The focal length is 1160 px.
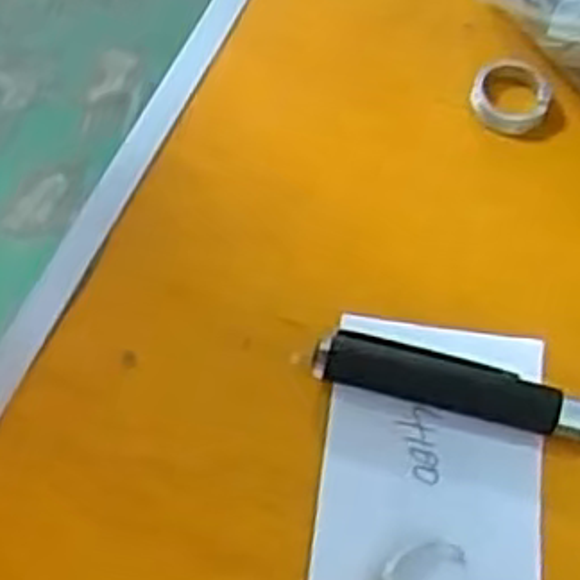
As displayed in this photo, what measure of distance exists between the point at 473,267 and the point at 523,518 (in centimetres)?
6.7

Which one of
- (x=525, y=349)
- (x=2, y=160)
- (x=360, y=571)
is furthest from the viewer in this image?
(x=2, y=160)

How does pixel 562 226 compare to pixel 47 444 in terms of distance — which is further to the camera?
pixel 562 226

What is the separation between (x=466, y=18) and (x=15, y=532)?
0.619 ft

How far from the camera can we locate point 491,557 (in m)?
0.264

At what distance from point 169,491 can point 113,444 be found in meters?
0.018

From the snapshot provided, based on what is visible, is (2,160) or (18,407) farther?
(2,160)

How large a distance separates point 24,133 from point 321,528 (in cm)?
98.3

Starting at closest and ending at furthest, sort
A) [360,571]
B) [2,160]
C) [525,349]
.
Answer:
[360,571] < [525,349] < [2,160]

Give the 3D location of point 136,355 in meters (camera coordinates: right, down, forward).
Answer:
(-0.038, 0.016, 0.287)

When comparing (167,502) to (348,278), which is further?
(348,278)

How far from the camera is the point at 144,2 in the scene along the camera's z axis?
125.6cm

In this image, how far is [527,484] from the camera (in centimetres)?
27.1

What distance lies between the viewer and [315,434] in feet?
0.907

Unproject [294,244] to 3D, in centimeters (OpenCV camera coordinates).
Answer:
(0.1, -1.2, 30.4)

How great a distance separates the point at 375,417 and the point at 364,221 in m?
0.057

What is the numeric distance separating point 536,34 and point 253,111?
0.082 metres

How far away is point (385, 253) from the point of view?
30.2 centimetres

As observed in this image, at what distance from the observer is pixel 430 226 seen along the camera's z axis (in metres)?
0.304

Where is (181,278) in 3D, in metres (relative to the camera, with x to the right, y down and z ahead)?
(-0.028, -0.003, 0.301)

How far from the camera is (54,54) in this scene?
4.087ft

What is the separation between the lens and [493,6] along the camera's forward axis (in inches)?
12.75

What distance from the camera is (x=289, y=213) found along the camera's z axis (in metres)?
0.311
